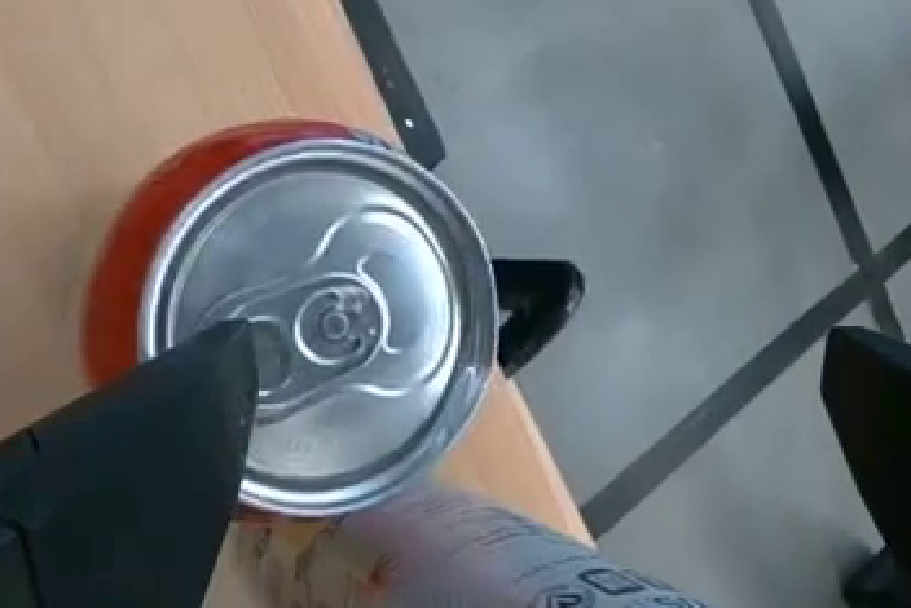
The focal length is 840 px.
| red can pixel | [306, 322] |
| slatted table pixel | not in the image |
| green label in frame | no |
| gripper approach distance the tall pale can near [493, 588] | 11 mm |
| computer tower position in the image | can't see any computer tower |
